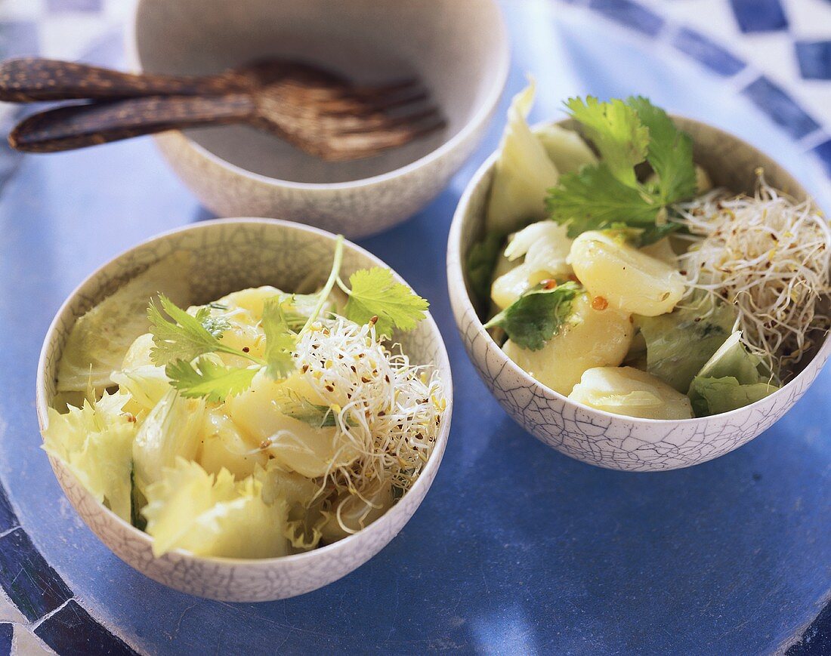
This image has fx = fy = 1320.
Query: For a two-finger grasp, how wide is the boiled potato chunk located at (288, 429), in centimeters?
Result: 2.5cm.
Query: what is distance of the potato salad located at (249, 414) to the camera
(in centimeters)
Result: 43.2cm.
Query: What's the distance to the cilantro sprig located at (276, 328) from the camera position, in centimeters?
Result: 43.3cm.
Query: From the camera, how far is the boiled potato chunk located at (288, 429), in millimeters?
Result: 432mm.
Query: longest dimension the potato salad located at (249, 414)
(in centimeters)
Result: 13.2cm.
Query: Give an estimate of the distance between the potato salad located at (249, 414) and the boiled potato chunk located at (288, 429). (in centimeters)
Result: 1.4cm.
